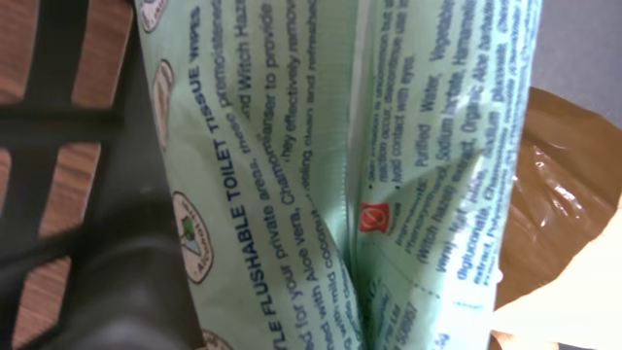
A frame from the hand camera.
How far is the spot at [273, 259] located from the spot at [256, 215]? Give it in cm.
0.8 centimeters.
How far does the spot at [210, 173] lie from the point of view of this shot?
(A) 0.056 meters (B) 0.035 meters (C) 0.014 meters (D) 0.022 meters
A
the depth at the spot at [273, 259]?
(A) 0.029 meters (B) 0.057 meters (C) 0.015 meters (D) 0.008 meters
B
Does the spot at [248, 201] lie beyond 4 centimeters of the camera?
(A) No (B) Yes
B
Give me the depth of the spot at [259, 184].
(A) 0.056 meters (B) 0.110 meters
A
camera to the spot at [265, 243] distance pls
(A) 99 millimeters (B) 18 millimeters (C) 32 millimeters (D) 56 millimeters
D
